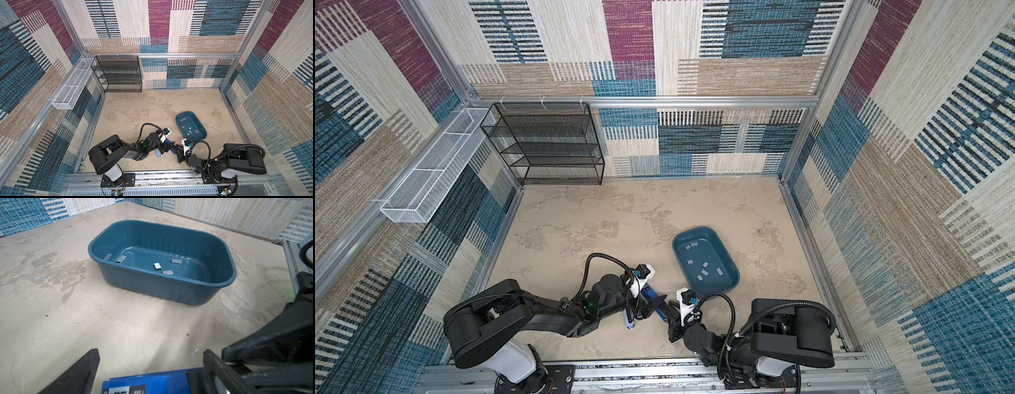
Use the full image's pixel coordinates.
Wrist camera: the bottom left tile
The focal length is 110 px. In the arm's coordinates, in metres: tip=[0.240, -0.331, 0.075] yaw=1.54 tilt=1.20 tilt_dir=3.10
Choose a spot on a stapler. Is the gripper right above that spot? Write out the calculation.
Stapler: at (149, 383)
Where the gripper would land: (148, 369)
Error right in the image ≈ 0.000 m
Error up in the image ≈ -0.016 m
Image right, in the arm's axes = (cos(yaw), sin(yaw)) = (cos(1.54), sin(1.54)) = (0.031, 1.000)
Image up, in the arm's axes = (-sin(yaw), cos(yaw)) = (-1.000, 0.031)
Move = error right × image right + error up × image up = 0.000 × (0.031, 1.000) + (-0.016) × (-1.000, 0.031) = (0.016, 0.000) m
Target = tip + move = (0.240, -0.331) + (0.016, 0.000) = (0.256, -0.331) m
Length of the move = √(0.016² + 0.000²) = 0.016 m
Lined up (within 0.02 m)? 0.016 < 0.02, so yes
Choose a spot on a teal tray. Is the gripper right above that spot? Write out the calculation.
Teal tray: at (160, 290)
Where the gripper would land: (148, 369)
Error right in the image ≈ 0.021 m
Error up in the image ≈ 0.100 m
Image right, in the arm's axes = (cos(yaw), sin(yaw)) = (cos(1.54), sin(1.54)) = (0.031, 1.000)
Image up, in the arm's axes = (-sin(yaw), cos(yaw)) = (-1.000, 0.031)
Move = error right × image right + error up × image up = 0.021 × (0.031, 1.000) + 0.100 × (-1.000, 0.031) = (-0.099, 0.024) m
Target = tip + move = (0.240, -0.331) + (-0.099, 0.024) = (0.141, -0.307) m
Length of the move = √((-0.099)² + 0.024²) = 0.102 m
Lined up (within 0.02 m)? 0.102 ≥ 0.02, so no
